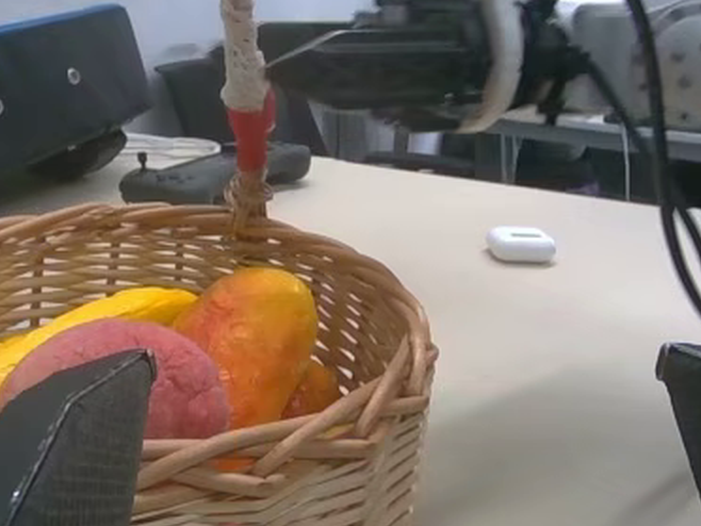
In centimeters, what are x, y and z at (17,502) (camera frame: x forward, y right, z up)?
(6.0, -2.8, -2.0)

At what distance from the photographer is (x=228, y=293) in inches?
11.13

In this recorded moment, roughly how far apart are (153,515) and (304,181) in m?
0.643

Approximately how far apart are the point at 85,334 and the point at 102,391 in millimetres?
148

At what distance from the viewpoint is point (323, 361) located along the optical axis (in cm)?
32.7

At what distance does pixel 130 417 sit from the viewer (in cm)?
9.0

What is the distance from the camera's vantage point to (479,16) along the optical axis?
306 millimetres

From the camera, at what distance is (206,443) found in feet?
0.559

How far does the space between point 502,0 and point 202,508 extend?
9.12 inches

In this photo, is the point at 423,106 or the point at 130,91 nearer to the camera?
the point at 423,106

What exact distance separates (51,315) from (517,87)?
230 mm

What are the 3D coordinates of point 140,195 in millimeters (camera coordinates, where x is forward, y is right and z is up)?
(702, -199, 63)

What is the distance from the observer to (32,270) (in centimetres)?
32.6

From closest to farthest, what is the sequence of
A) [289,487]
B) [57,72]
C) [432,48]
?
[289,487]
[432,48]
[57,72]

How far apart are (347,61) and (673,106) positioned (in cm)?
16.1

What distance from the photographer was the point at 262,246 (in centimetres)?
34.1

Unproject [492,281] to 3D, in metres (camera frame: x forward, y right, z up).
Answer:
(0.580, 0.109, -0.015)

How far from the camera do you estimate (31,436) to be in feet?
0.223

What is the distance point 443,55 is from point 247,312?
12.6 cm

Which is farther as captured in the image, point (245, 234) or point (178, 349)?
point (245, 234)

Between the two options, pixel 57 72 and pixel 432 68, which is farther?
pixel 57 72

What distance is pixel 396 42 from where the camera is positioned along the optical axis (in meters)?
0.293

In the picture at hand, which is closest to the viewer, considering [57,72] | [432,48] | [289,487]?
[289,487]
